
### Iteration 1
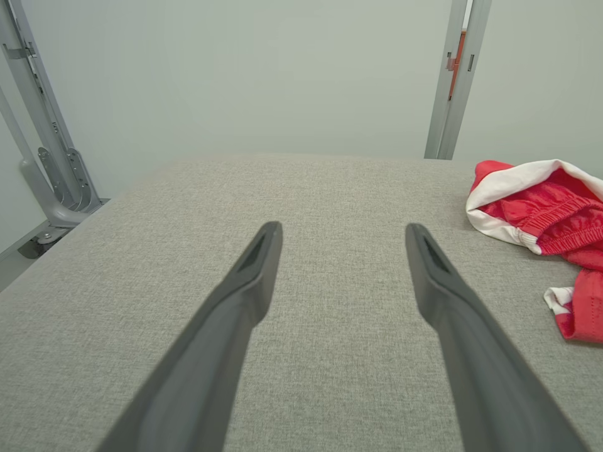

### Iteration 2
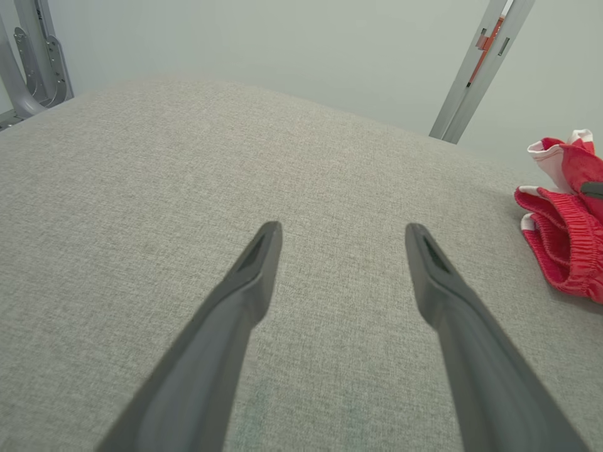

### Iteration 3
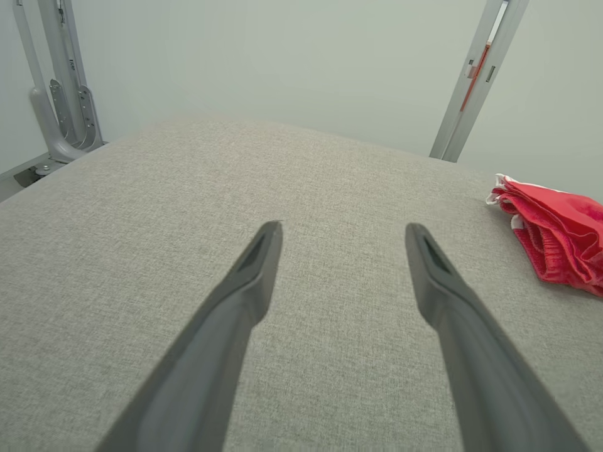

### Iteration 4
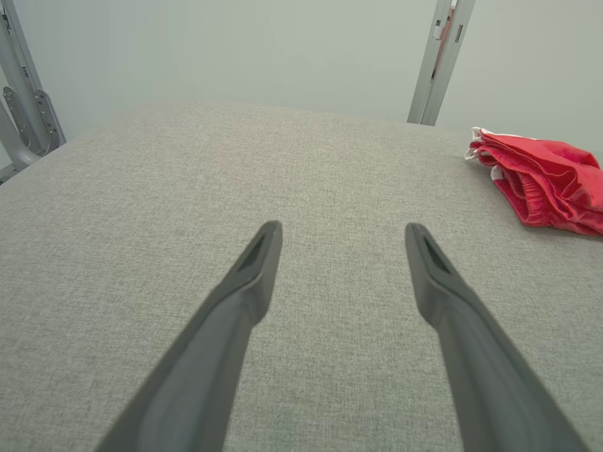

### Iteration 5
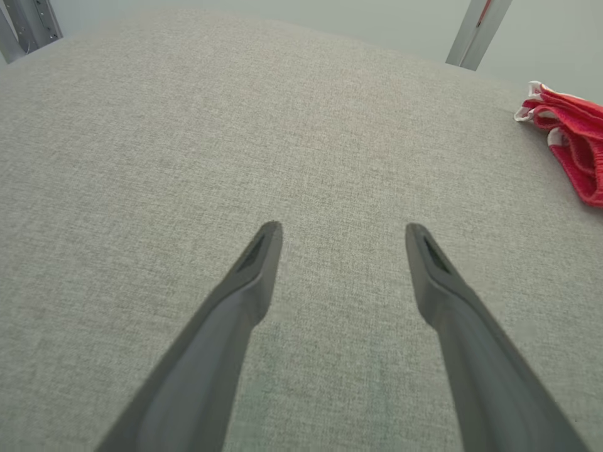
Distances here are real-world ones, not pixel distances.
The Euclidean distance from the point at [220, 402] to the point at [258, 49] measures 0.326 m.
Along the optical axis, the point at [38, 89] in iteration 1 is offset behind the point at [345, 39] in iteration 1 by 0.168 m.
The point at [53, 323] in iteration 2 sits 0.170 m from the camera.
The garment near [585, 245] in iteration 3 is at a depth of 0.235 m.
